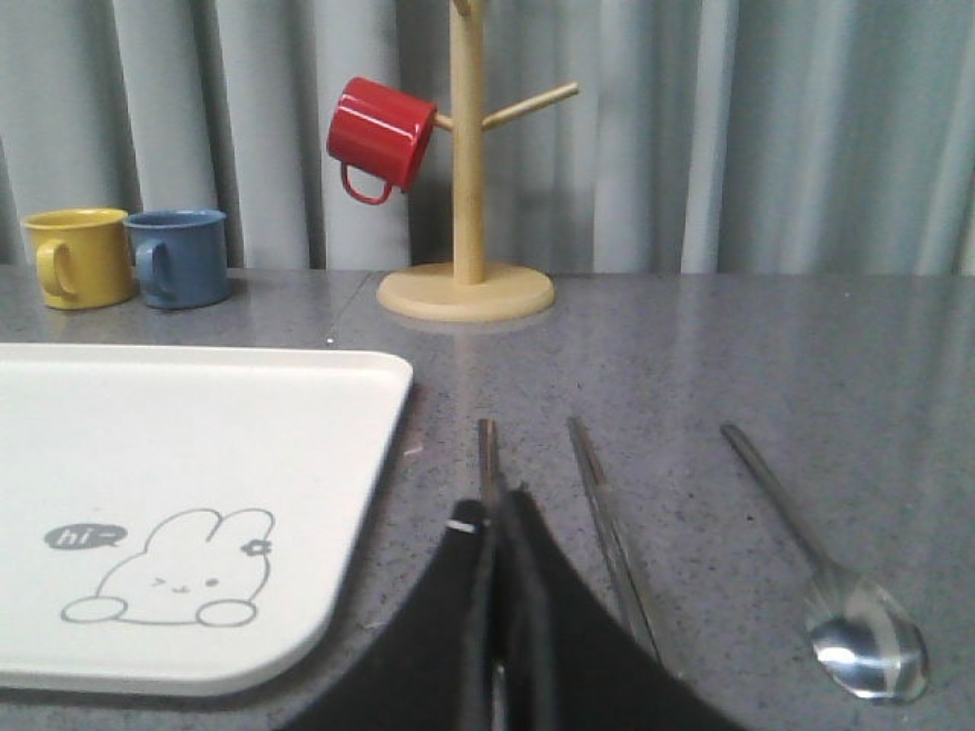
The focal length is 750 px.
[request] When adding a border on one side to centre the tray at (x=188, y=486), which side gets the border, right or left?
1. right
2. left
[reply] 2. left
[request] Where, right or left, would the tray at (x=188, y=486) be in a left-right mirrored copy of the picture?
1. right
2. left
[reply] 1. right
